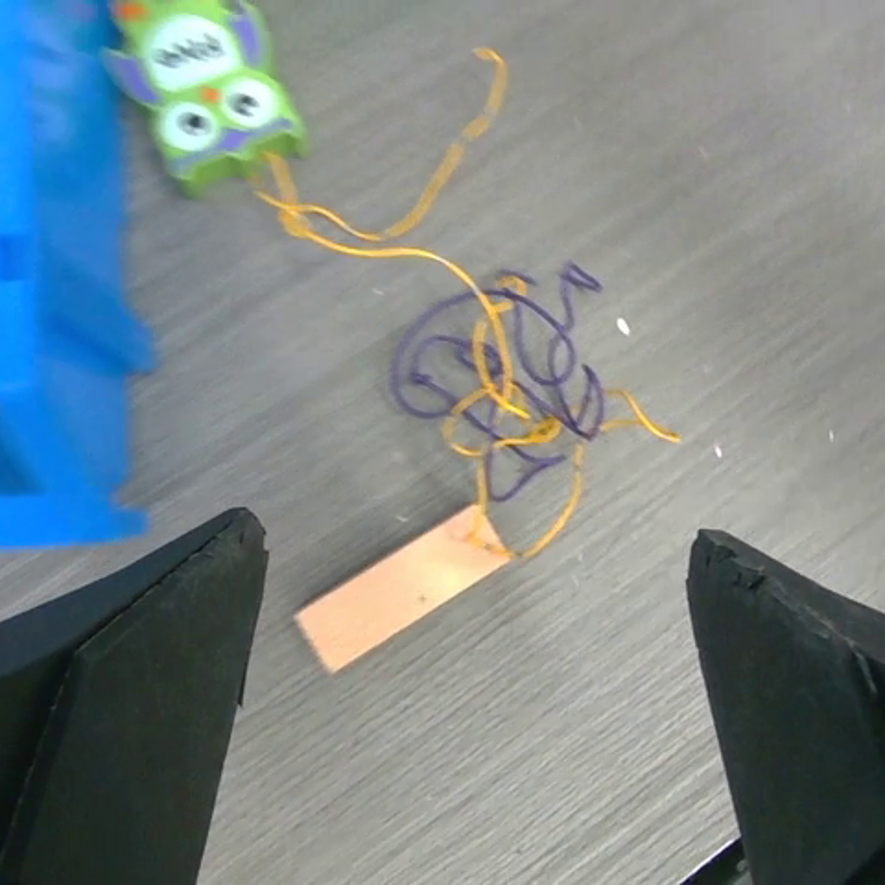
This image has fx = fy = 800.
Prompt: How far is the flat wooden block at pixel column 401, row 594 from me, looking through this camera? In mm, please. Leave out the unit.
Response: 280

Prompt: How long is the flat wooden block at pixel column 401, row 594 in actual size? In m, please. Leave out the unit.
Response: 0.075

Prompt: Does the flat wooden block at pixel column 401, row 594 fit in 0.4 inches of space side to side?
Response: no

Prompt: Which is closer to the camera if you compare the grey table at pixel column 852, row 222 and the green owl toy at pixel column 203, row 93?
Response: green owl toy

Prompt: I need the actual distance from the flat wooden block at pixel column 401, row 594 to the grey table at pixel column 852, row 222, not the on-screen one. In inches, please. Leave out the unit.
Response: 9.5

